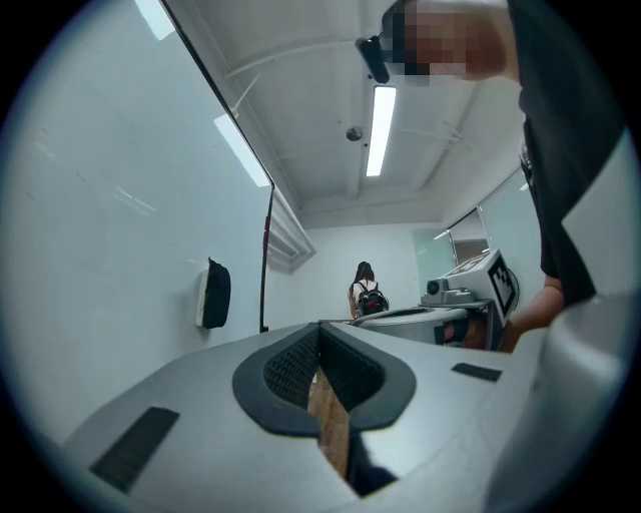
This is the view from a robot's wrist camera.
Input: Estimate how far from the lens the eraser @ (213, 294) is.
Output: 0.8 ft
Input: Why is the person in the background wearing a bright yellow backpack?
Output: The backpack in the background is mostly black, not bright yellow.
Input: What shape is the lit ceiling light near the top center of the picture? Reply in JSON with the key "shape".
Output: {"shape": "long thin rectangle"}
Input: Under 20 ft from the camera, the point at (274, 240)? Return a boolean.
Output: true
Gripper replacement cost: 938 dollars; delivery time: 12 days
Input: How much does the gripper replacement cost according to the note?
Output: The gripper replacement costs 938 dollars.
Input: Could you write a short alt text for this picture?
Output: A fisheye view from a gripper shows a white room with a person in dark clothing leaning in at the right and someone with a backpack in the background.
